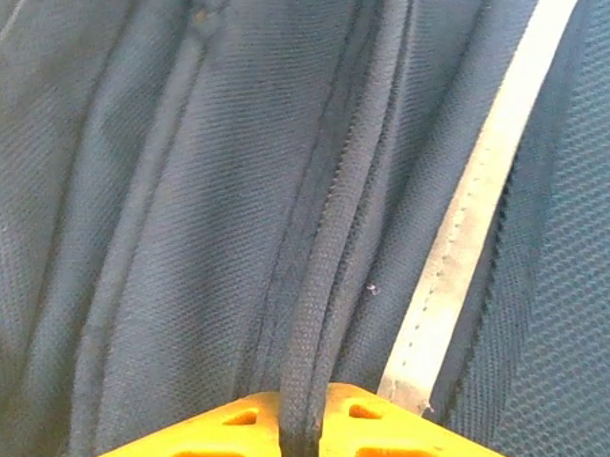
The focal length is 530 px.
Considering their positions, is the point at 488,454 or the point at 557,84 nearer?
the point at 488,454

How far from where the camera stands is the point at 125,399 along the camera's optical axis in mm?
100

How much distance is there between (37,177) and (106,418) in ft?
0.163

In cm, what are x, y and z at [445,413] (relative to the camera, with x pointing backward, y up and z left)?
(-9.7, -3.4, -2.6)

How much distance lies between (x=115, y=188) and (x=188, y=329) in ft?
0.116

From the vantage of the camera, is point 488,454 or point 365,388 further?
point 365,388

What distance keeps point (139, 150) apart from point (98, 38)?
0.085ft

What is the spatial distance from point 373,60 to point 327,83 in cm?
2.0

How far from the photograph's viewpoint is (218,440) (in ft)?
0.239

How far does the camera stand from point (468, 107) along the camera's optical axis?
11.0 cm

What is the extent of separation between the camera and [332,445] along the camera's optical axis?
7.1 centimetres

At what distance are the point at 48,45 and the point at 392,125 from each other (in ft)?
0.233

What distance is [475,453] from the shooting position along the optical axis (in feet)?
0.227

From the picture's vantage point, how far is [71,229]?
4.36 inches

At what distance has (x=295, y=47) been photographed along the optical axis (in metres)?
0.118

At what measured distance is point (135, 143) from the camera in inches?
4.58

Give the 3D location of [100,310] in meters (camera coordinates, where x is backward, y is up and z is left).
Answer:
(-0.106, -0.016, 0.041)

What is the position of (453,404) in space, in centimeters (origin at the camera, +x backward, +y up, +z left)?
(-9.7, -3.2, -2.7)

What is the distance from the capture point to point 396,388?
0.097 meters

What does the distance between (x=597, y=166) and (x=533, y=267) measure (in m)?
0.027

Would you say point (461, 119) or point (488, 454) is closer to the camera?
point (488, 454)
